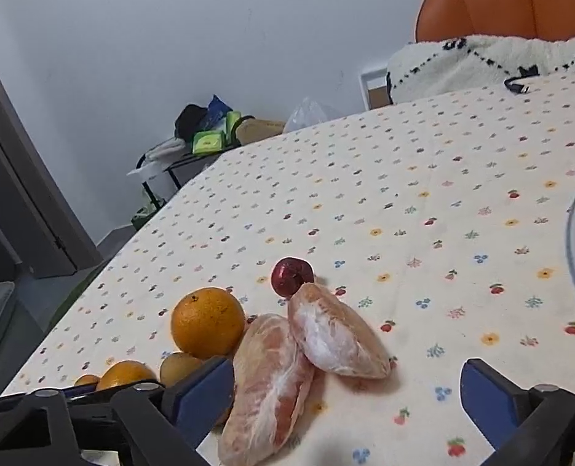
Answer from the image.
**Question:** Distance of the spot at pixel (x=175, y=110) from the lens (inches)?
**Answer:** 82.4in.

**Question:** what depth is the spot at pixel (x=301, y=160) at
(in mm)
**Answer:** 467mm.

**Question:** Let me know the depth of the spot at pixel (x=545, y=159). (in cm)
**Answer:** 27.5cm.

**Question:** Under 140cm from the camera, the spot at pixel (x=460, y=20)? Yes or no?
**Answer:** Yes.

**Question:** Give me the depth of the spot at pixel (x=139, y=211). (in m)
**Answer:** 2.389m.

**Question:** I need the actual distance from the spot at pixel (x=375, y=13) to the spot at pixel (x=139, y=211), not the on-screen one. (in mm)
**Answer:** 1554mm.

